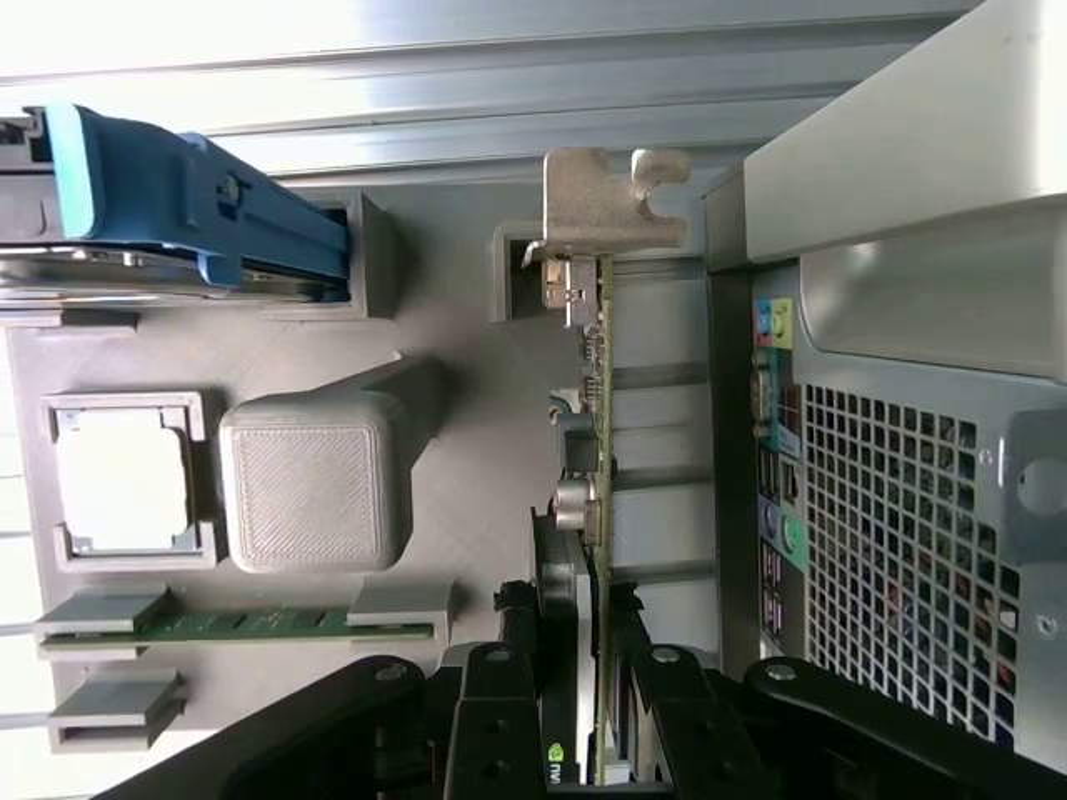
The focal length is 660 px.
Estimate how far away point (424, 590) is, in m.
0.249
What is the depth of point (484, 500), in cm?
25.1
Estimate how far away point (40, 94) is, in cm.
23.3
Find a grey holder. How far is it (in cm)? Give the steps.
Pixel: (320, 459)
Opposite edges: (222, 465), (412, 465)
Size in pixels = 412 − 222 = 190 px
Physical size ≈ 3.0 cm
Distance from the camera = focal length × physical size ÷ size in pixels = 660 × 3.0 ÷ 190 = 10.4 cm
